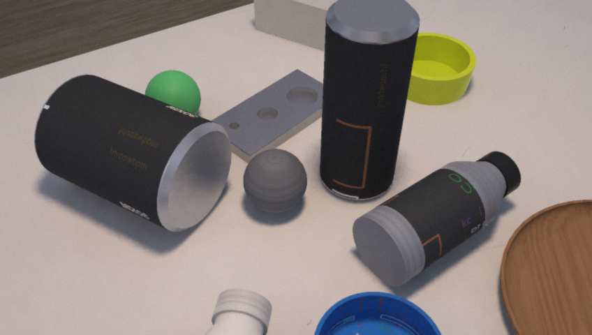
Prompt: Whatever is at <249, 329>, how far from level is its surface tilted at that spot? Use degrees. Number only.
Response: 40

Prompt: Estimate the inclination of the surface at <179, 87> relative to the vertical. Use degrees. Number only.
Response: 53

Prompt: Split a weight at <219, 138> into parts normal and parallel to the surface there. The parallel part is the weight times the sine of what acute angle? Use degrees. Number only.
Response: 90

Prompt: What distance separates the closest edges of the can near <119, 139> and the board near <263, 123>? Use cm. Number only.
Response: 2.7

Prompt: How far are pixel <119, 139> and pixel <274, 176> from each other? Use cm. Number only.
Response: 9.7

